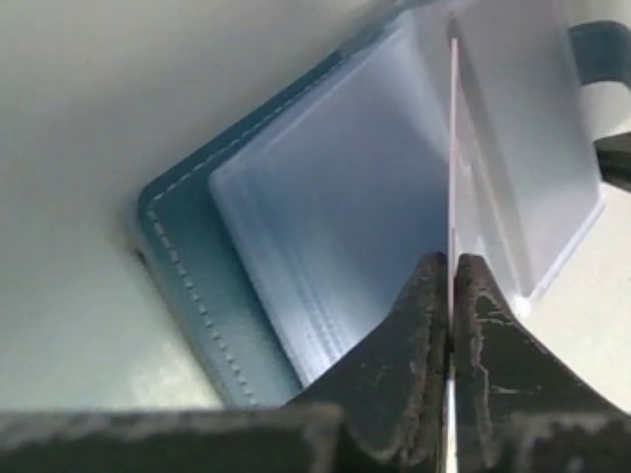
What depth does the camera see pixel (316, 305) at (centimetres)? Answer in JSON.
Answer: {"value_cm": 17.0}
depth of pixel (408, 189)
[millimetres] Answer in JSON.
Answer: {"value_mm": 186}
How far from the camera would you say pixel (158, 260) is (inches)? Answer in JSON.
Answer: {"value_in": 5.7}
